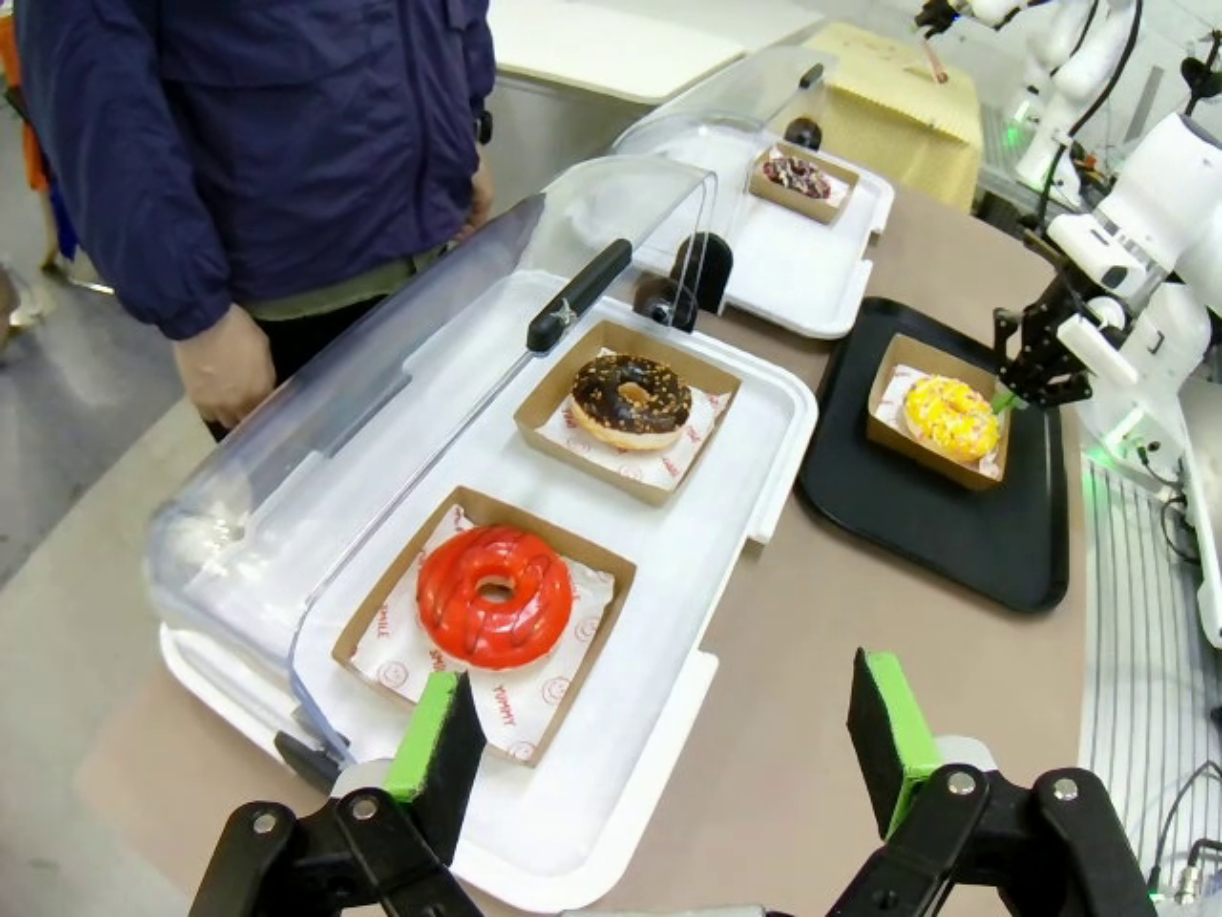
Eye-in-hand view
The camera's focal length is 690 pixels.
Is the claim 'the yellow donut at <948, 415> is not on the right side of the photo' correct? no
To help someone find the red donut at <482, 631>, should I tell them to look left of the yellow donut at <948, 415> in the image? yes
